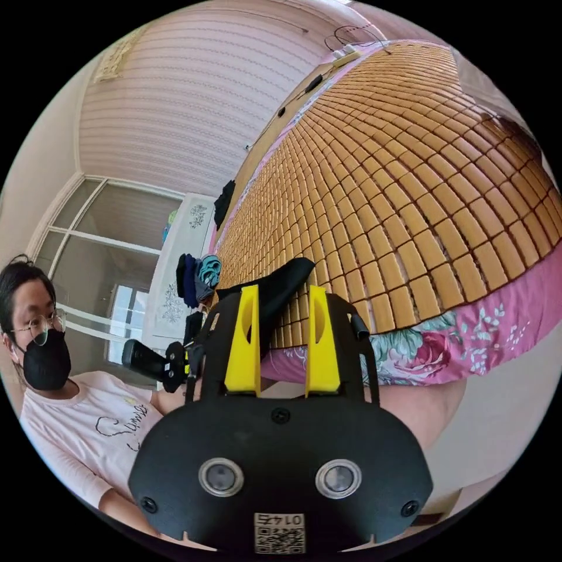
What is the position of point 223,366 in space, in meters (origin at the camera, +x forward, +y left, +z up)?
(0.065, 0.026, -0.034)

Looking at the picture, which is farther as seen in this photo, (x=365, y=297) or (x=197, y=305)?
(x=197, y=305)

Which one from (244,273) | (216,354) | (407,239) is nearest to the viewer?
(216,354)

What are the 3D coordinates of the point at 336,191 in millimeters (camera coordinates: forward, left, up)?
(242, -92, 160)

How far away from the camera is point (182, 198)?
5.953ft

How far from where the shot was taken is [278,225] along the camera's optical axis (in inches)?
15.85

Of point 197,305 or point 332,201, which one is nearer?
point 332,201

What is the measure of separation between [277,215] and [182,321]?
1.358 metres

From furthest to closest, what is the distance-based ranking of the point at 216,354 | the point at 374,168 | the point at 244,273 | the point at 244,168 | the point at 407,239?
the point at 244,168, the point at 244,273, the point at 374,168, the point at 407,239, the point at 216,354

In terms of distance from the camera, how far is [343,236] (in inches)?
8.50

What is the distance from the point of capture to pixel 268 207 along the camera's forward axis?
507 millimetres

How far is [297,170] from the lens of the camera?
386 mm

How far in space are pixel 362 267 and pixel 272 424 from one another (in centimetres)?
18.9

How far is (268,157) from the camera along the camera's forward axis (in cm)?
68.5

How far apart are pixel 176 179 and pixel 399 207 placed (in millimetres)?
2445

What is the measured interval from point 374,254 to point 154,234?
3020 mm

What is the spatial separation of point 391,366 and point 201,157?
2.298 meters

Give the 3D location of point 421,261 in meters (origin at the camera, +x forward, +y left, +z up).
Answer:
(0.124, -0.135, 0.025)

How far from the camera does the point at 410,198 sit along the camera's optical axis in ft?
0.448

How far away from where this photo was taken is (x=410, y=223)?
0.450 feet

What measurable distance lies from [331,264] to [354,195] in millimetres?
112

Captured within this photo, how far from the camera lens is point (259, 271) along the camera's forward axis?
45.7 cm
